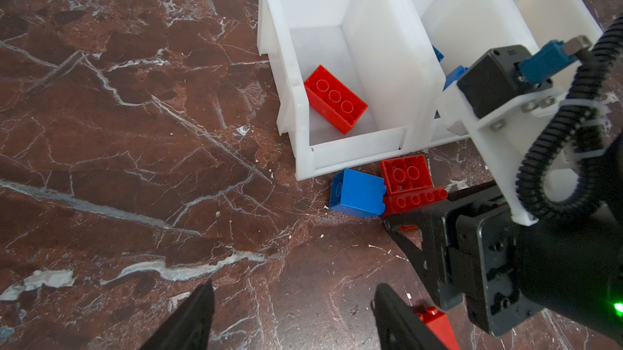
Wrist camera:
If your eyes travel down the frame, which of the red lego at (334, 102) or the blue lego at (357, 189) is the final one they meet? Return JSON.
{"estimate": "the blue lego"}
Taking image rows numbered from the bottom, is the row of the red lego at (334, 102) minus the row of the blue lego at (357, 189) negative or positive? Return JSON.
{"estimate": "positive"}
